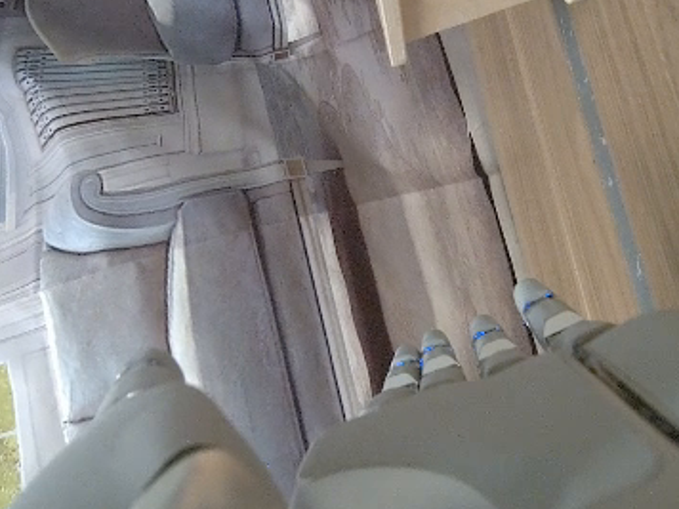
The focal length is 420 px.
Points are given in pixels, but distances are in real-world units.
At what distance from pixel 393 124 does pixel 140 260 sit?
338 mm

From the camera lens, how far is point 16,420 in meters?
0.503

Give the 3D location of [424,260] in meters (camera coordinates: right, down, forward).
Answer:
(0.101, 0.007, 0.491)

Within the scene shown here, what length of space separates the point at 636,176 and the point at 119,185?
19.82 inches

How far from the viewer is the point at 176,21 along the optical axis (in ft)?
2.083

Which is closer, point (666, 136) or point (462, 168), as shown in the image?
point (666, 136)

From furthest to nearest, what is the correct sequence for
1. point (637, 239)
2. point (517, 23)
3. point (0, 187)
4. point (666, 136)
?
point (0, 187) → point (517, 23) → point (637, 239) → point (666, 136)

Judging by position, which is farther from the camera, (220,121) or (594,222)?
(220,121)

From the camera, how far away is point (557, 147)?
324mm

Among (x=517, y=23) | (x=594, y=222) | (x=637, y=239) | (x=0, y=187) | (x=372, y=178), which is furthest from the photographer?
(x=0, y=187)

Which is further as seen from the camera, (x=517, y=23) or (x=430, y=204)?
(x=430, y=204)

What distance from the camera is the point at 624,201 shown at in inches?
9.40

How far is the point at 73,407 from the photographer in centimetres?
48.5

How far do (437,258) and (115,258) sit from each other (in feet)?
1.205

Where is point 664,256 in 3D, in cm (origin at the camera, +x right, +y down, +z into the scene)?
(16.9, 0.1, 20.9)

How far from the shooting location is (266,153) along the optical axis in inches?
20.82

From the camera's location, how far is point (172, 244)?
1.604 feet

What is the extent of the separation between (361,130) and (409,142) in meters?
0.064

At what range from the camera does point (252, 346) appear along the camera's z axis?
1.524 ft

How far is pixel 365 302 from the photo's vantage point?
18.71 inches

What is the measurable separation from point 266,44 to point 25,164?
1.127 feet

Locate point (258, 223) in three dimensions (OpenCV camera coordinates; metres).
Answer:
(-0.090, -0.030, 0.491)

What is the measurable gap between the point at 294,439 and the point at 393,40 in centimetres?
36.5
